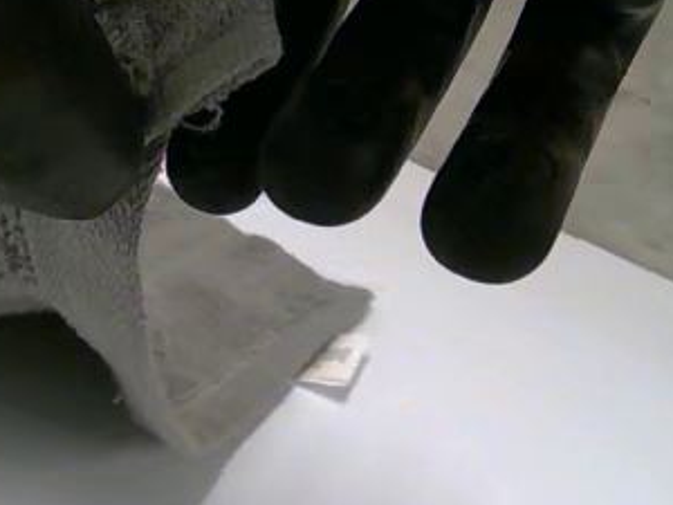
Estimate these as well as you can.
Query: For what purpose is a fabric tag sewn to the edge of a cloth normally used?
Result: Giving brand or care information
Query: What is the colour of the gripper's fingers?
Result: Black
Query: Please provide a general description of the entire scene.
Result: Dark, rounded robotic fingers extend into view from the top of the photo, close to a piece of grey fabric on the left. The fabric hangs over and rests on a smooth white surface, with a small pale tag protruding from its edge. A plain, light-coloured background is visible beyond the surface.
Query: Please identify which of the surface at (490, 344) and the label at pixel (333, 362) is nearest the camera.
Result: label at pixel (333, 362)
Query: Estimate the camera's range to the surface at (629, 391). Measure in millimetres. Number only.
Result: 488
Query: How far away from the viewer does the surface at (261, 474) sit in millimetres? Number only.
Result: 310
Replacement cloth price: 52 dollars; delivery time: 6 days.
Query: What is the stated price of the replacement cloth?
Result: 52 dollars
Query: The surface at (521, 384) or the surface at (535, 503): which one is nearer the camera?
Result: surface at (535, 503)
